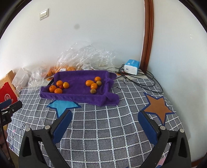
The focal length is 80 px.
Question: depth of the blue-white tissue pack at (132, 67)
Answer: The depth is 47.6 cm.

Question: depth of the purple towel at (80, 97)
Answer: The depth is 30.8 cm.

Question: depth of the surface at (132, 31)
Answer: The depth is 47.0 cm.

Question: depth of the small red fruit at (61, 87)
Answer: The depth is 37.0 cm.

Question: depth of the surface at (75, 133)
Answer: The depth is 21.7 cm.

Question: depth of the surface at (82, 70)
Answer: The depth is 46.5 cm.

